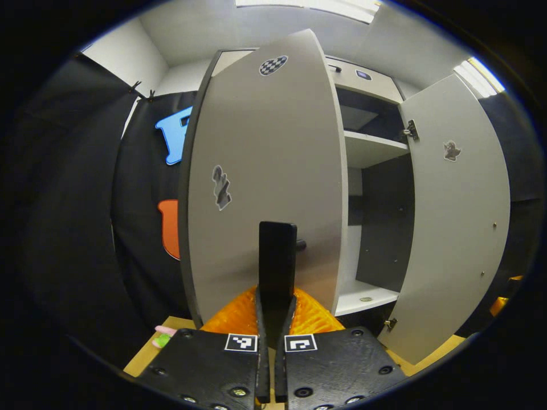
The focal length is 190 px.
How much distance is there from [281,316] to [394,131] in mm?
494

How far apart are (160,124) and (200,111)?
1.944 feet

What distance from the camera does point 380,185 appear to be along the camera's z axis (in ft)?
1.511

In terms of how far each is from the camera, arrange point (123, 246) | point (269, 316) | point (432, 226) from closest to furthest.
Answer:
1. point (269, 316)
2. point (432, 226)
3. point (123, 246)

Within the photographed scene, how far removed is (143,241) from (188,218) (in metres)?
0.586

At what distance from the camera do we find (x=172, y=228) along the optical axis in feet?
2.170

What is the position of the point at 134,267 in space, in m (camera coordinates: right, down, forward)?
(-0.636, 0.317, 0.602)

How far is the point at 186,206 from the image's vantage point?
0.258 m

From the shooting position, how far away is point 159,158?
65.7 cm

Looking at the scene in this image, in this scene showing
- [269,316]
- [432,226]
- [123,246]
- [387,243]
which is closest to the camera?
[269,316]

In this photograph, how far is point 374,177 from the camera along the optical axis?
49.0 cm

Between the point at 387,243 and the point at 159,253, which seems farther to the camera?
the point at 159,253

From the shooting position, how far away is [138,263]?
0.611 metres

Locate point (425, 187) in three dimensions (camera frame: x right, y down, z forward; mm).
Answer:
(310, -42, 275)

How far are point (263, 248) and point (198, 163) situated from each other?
193 millimetres

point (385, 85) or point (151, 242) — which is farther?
point (151, 242)

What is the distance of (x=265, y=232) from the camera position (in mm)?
129

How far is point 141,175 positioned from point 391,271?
38.78 inches

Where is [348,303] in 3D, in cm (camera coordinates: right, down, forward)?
(17.4, 26.1, 34.1)

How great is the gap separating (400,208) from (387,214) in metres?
0.060

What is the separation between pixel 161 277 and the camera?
2.100ft

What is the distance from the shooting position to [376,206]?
19.08 inches

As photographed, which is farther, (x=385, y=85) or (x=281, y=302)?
(x=385, y=85)
